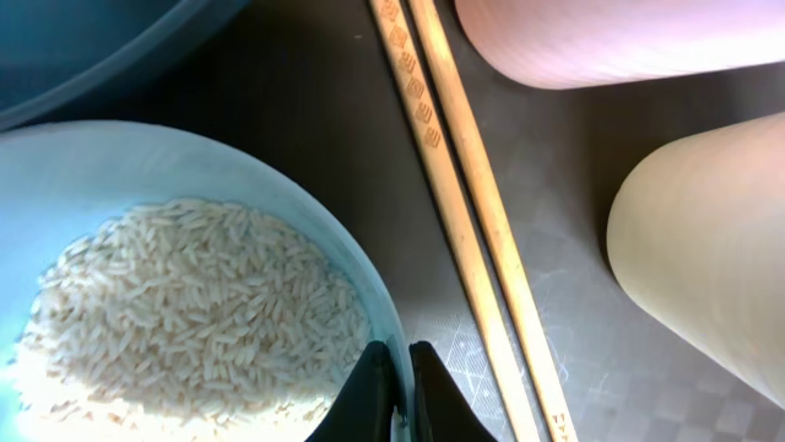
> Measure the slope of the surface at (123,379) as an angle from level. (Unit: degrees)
approx. 2 degrees
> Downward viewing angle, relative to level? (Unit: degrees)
approx. 81 degrees
